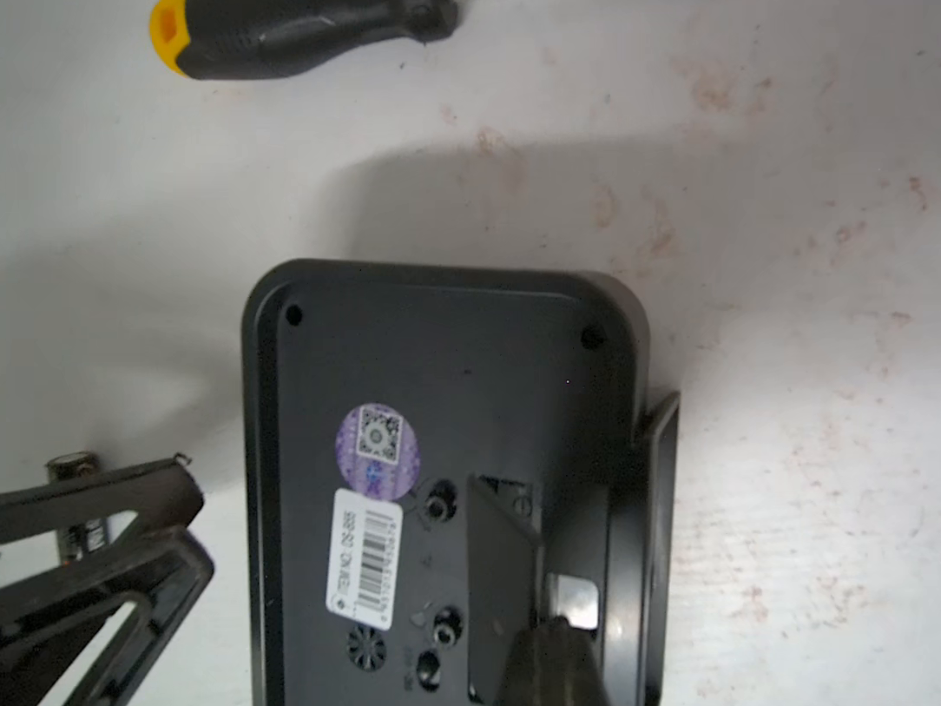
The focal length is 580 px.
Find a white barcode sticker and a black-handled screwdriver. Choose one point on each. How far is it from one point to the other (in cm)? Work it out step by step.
White barcode sticker: at (363, 517), depth ≈ 14.6 cm
Black-handled screwdriver: at (259, 22), depth ≈ 15.3 cm
Offset in the image plane ≈ 12.3 cm
Depth offset = 15.3 - 14.6 = 0.7 cm
Distance = √(offset in the image plane² + depth offset²) = √(12.3² + 0.7²) = 12.3 cm
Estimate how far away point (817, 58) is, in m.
0.143
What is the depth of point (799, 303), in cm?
15.0
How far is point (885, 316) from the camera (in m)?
0.145
